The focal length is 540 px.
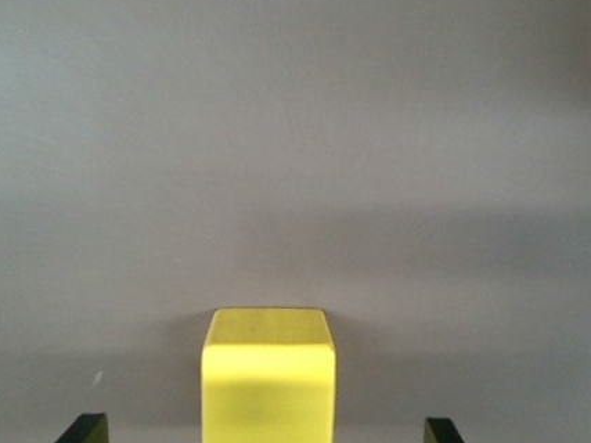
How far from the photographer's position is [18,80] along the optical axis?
227 mm

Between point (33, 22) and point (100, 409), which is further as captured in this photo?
point (100, 409)

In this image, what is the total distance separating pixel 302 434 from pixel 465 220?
4.67 inches

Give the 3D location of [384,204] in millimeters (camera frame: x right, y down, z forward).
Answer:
(40, -8, 242)

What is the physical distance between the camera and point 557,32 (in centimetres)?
23.5

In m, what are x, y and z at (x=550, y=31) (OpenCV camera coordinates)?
(0.113, -0.084, 0.235)

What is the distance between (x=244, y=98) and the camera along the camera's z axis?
23.2 centimetres

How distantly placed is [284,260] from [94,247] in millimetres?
84

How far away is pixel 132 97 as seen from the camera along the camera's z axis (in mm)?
230

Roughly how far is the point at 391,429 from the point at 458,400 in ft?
0.118

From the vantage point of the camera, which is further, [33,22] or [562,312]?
[562,312]

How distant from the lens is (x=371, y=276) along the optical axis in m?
0.246

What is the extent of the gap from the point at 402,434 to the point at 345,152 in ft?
0.455

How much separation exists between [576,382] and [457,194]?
0.373 ft

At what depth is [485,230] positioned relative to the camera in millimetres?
246

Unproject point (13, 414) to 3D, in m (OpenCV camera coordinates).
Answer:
(-0.130, 0.089, 0.246)

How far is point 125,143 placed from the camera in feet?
0.763

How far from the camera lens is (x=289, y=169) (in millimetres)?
238

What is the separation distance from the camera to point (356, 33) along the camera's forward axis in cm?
23.1

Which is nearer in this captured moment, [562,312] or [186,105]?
[186,105]

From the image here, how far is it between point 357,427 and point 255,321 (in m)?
0.079
